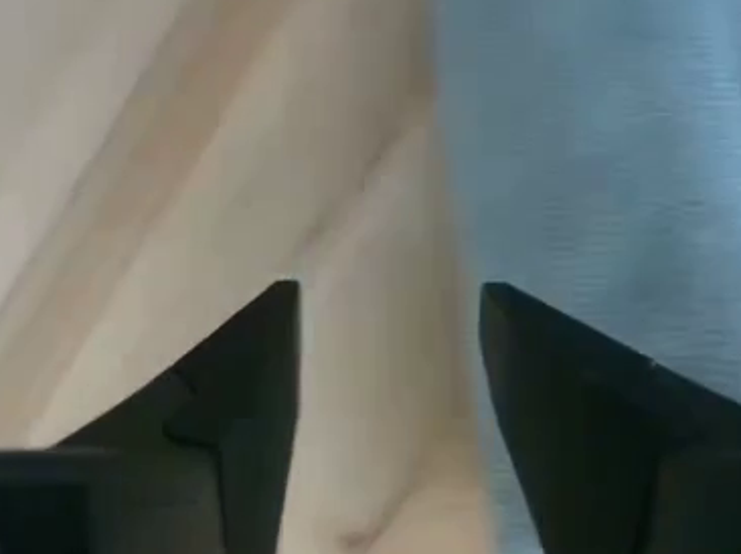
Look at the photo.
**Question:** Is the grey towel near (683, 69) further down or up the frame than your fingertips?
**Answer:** up

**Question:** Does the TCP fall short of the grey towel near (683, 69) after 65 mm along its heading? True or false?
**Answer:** false

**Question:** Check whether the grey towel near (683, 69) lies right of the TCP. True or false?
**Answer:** true

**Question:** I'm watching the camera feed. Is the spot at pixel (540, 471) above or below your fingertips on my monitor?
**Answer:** below

